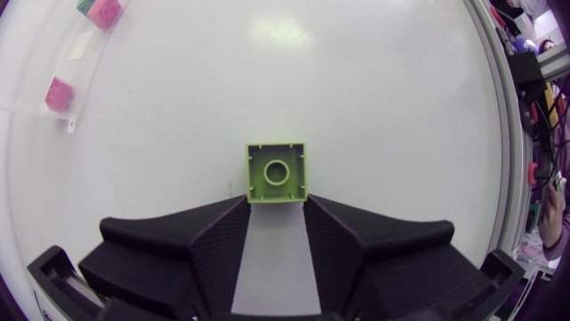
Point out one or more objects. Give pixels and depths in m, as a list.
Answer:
- green brick (277, 174): 0.108 m

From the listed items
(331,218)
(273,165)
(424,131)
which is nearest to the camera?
(331,218)

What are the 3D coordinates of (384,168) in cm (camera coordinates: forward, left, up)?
(12.8, -7.6, -1.7)

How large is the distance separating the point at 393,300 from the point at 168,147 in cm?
14.1

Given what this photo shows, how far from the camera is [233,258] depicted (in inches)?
3.04

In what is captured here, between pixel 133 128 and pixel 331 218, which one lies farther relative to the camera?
pixel 133 128

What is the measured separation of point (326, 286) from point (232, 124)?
10.5 cm

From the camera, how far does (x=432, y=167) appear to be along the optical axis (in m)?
0.129

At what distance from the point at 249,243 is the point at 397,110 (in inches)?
5.63

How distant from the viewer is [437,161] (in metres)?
0.130

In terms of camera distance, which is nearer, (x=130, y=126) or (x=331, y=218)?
(x=331, y=218)

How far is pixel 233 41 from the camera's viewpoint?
0.133m

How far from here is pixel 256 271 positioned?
4.63 inches

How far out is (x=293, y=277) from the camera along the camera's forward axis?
118 millimetres

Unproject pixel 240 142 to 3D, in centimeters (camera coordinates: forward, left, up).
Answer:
(12.6, 2.3, 0.2)

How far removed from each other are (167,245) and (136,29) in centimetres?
19.5

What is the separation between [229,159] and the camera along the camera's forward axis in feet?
0.409

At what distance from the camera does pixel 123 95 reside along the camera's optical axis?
4.97 inches
